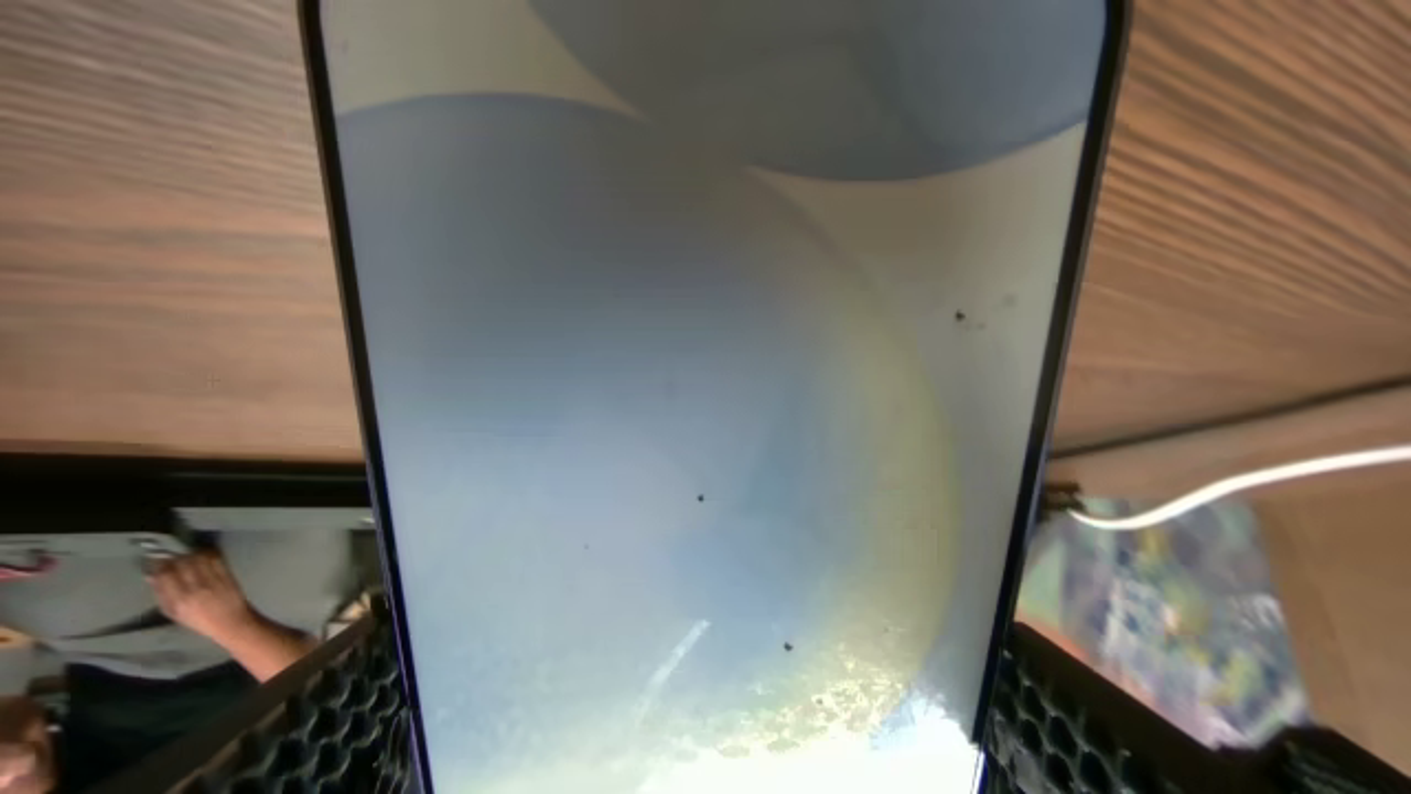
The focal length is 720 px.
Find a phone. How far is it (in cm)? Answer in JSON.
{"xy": [713, 212], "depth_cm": 6.7}
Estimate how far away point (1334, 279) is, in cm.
18.0
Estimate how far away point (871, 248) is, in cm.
6.8
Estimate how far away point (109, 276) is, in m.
0.140
